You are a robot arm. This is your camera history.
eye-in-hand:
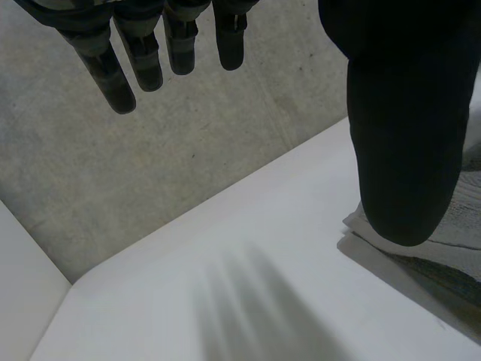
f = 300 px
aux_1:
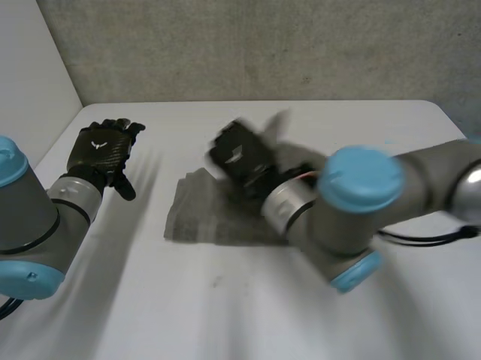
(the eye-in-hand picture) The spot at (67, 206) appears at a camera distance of 594 mm.
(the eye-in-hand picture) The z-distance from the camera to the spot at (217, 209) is 588 mm.
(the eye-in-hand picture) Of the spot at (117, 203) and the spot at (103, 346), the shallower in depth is the spot at (103, 346).
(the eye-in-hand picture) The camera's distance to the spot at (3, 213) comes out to 544 mm.
